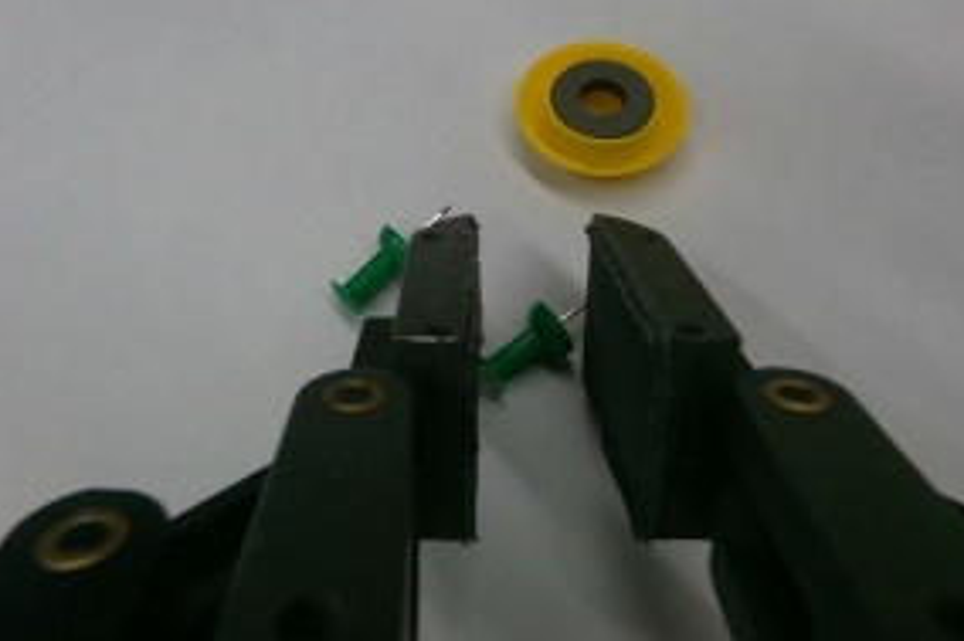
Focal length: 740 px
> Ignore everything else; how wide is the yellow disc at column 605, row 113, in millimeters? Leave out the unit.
29
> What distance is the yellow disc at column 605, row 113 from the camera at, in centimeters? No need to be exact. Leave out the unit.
13
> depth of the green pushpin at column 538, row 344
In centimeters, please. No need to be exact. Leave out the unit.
11
